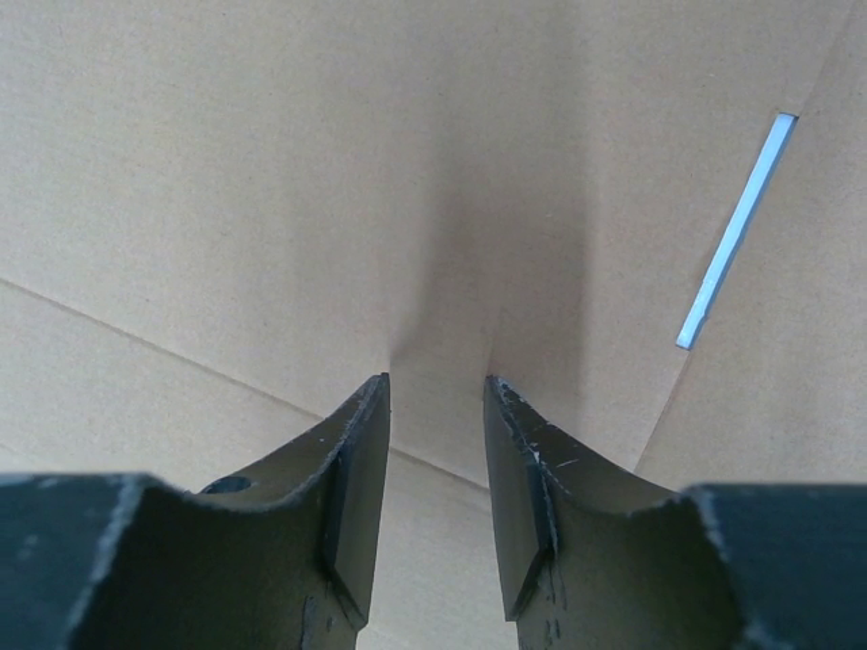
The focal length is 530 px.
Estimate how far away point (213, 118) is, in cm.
16.0
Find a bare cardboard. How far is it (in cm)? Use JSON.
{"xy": [271, 203], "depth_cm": 16.0}
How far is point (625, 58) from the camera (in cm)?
12.8
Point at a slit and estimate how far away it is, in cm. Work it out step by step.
Location: (734, 228)
Edges: (682, 348), (788, 114)
Size in pixels = sqrt((788 - 682)**2 + (348 - 114)**2) = 257 px
True size ~ 6.0 cm
Depth = focal length * true size / size in pixels = 530 * 6.0 / 257 = 12.4 cm
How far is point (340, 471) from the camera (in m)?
0.08
